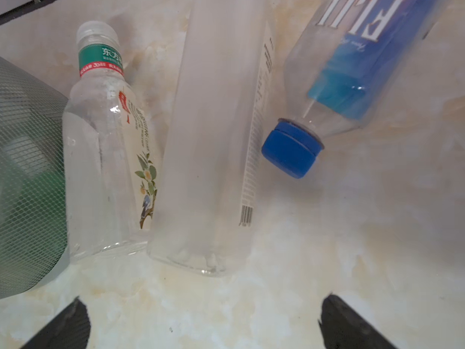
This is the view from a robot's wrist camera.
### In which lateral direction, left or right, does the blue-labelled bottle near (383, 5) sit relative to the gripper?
right

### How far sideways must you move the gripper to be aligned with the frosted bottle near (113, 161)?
left 64 mm

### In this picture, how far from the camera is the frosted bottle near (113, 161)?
approx. 185 mm

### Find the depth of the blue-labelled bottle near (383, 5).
approx. 126 mm

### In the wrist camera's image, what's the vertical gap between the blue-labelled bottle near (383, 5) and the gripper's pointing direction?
up 98 mm

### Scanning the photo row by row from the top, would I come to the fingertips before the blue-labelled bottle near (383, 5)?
no

